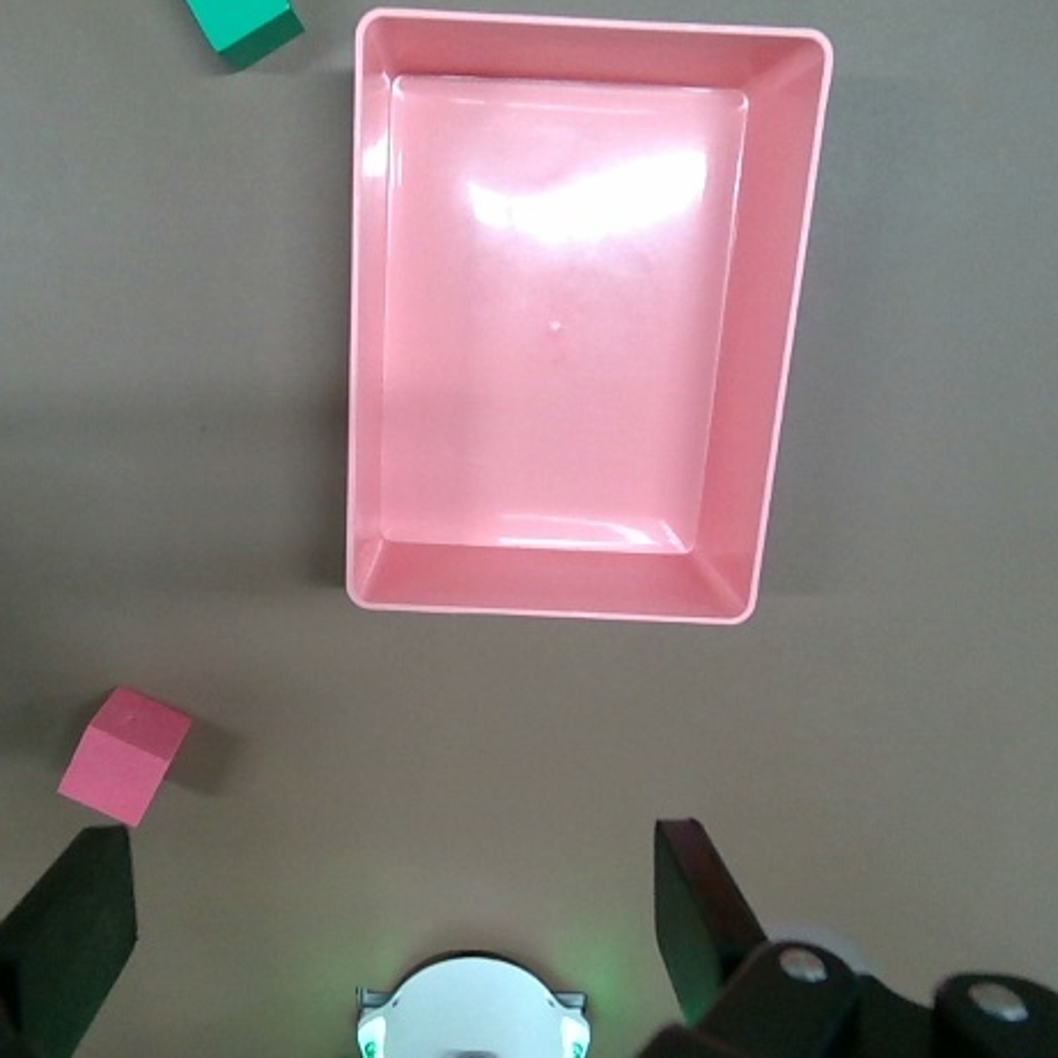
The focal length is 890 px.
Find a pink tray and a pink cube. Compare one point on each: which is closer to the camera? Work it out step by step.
Pink tray: pixel (581, 191), depth ≈ 55.3 cm
Pink cube: pixel (134, 737), depth ≈ 61.4 cm
Depths: 55.3 < 61.4
Closer to the camera: pink tray
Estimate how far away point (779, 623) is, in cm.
63.3
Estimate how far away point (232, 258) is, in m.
0.569
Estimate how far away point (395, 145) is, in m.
0.547
